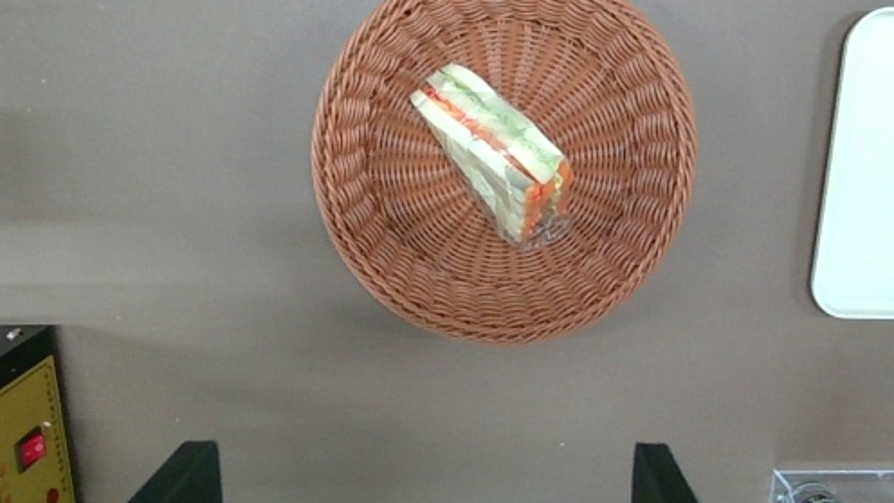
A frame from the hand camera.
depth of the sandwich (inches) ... 19
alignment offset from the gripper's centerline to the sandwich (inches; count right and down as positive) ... 1, -2
